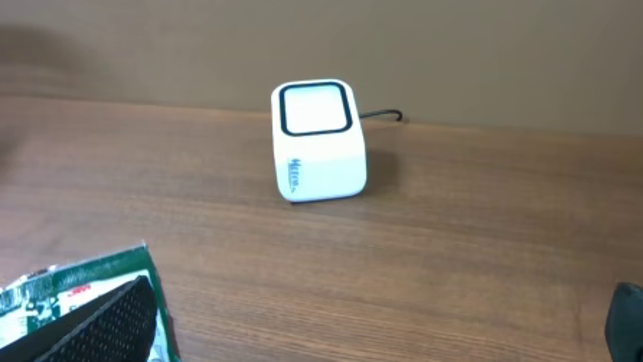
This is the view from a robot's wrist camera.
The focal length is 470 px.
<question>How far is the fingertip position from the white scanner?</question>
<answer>365mm</answer>
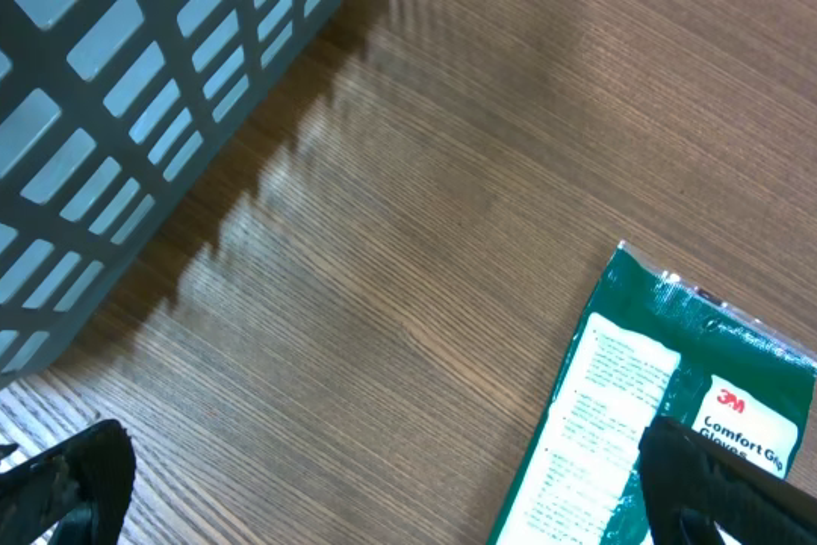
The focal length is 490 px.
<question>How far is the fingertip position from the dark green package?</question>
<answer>231mm</answer>
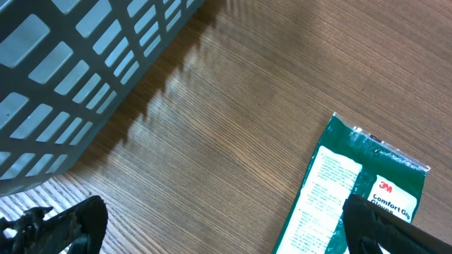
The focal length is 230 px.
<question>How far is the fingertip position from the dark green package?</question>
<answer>231mm</answer>
